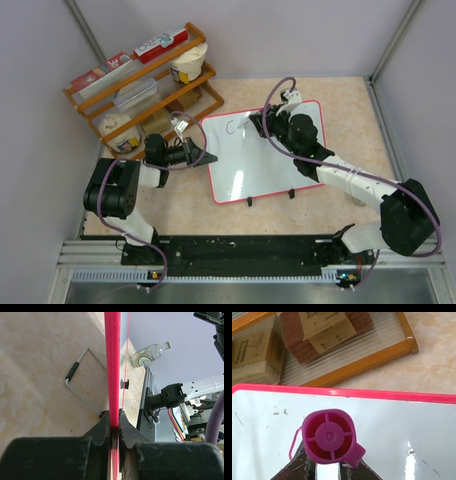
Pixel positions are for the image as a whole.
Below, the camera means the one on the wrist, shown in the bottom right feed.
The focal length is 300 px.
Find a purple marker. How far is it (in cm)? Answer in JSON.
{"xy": [327, 436], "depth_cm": 9.8}
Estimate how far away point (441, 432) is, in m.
0.19
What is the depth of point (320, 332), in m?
0.49
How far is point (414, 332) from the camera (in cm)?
48.9
